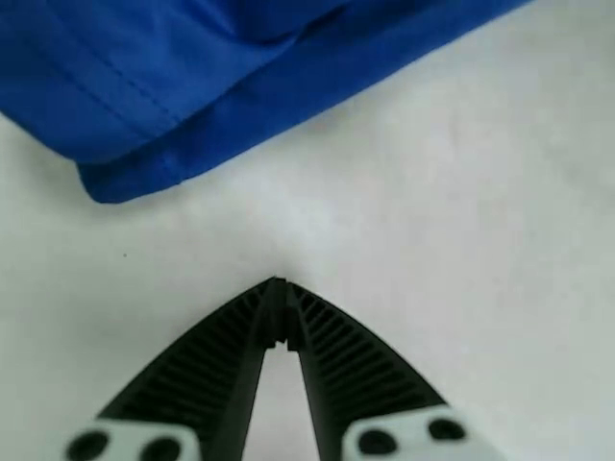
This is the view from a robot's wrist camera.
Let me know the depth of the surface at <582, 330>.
Approximately 4.7 in
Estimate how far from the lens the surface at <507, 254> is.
Approximately 4.5 in
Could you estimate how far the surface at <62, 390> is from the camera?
Approximately 5.5 in
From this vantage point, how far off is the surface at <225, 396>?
Approximately 3.4 in
